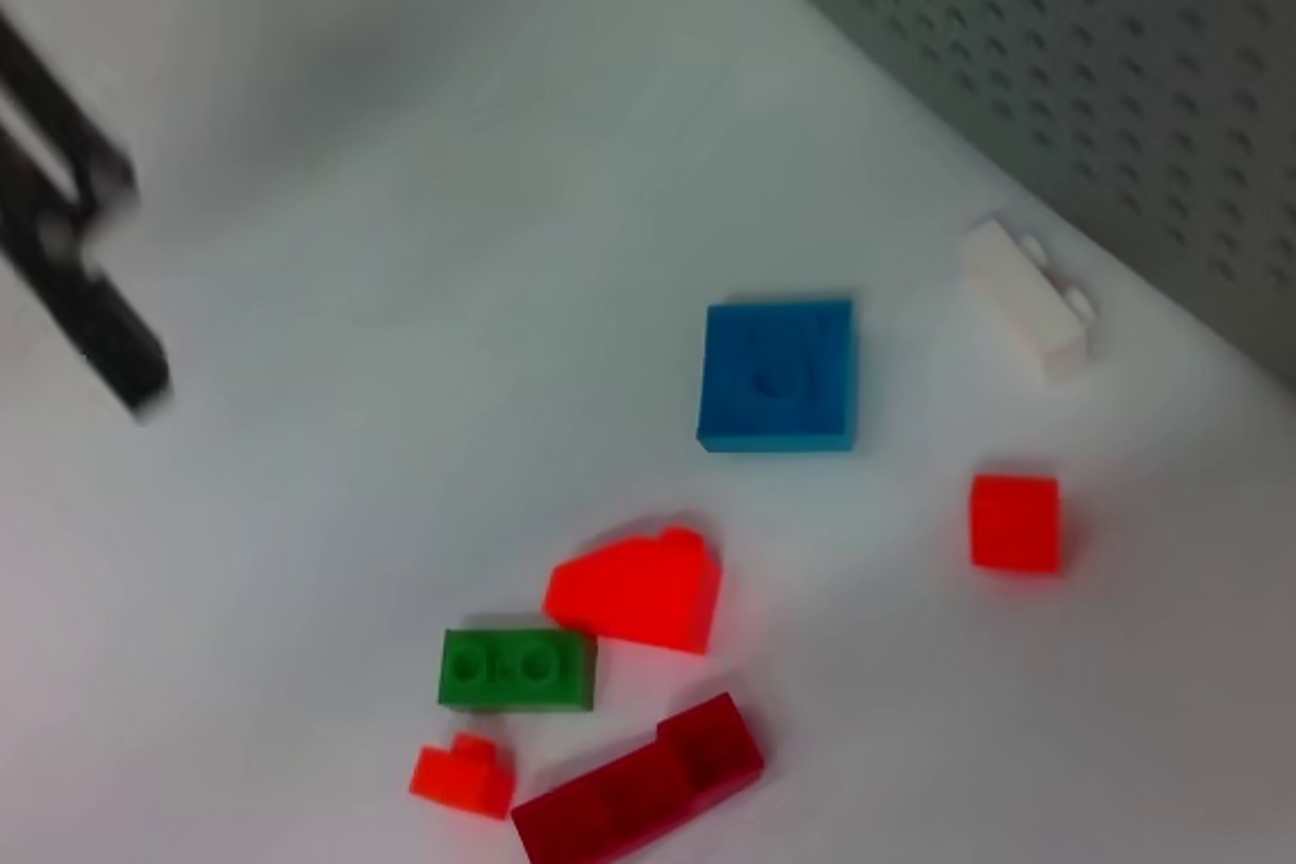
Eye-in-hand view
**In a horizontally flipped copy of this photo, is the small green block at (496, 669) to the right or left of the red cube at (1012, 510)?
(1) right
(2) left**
(1) right

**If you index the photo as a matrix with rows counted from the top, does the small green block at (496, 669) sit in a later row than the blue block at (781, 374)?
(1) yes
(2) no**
(1) yes

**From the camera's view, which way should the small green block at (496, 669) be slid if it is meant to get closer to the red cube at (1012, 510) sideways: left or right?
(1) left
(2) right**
(2) right

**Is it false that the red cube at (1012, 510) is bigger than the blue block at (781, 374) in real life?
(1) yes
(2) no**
(1) yes

